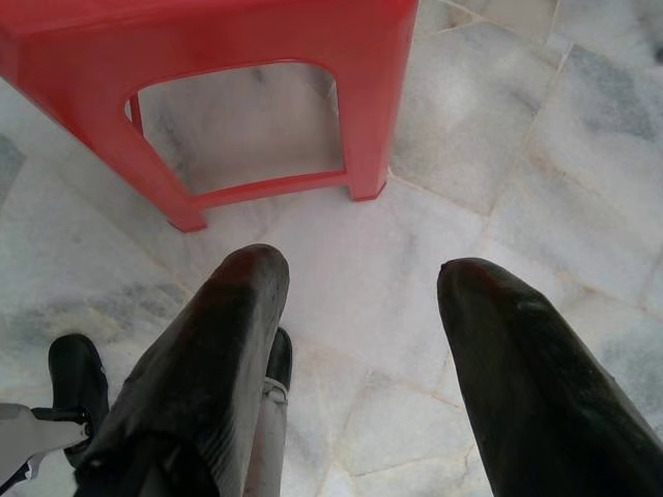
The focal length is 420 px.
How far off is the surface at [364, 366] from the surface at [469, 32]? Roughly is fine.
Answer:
Roughly 22 in in a straight line.
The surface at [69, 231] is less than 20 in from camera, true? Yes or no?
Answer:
no
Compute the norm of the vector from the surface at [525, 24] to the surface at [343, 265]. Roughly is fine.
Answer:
Somewhere around 20 in.
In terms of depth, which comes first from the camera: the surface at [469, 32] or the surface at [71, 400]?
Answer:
Pretty sure it's the surface at [71, 400].
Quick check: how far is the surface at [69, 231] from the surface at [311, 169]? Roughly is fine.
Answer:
I get 15 in.
